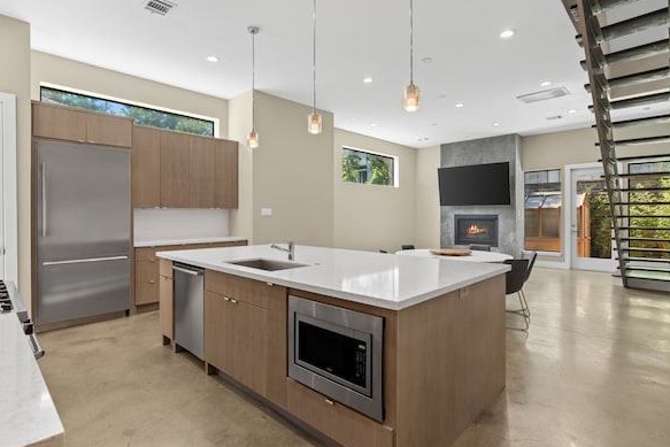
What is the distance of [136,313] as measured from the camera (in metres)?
4.58

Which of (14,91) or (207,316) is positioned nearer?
(207,316)

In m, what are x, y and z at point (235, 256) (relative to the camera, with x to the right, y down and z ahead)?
(-0.81, 0.27, 3.03)

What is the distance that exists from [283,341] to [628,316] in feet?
14.6

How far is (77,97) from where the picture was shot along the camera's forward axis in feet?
15.3

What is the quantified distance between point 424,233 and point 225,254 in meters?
7.65

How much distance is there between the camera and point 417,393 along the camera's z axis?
5.52 feet

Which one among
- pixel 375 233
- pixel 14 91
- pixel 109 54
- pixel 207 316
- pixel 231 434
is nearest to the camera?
pixel 231 434

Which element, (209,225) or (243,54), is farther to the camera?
(209,225)

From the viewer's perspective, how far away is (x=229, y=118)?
6048mm

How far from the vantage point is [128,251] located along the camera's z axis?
4433mm

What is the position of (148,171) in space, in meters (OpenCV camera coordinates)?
(-2.37, -0.66, 4.75)

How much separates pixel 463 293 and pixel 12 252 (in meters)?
4.13

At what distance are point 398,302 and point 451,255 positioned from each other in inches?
140

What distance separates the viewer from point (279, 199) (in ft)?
19.4

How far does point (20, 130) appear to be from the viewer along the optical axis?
3.66m

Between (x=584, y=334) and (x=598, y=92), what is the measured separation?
7.64 ft

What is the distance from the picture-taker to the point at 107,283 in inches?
168

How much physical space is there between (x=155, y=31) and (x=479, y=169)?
7.24 m

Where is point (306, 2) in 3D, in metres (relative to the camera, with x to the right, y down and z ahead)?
(-0.26, -1.99, 3.36)

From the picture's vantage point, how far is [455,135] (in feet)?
28.2

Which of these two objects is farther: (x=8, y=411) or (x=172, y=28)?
(x=172, y=28)

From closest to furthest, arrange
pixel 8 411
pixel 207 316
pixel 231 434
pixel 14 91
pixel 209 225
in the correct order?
pixel 8 411 < pixel 231 434 < pixel 207 316 < pixel 14 91 < pixel 209 225
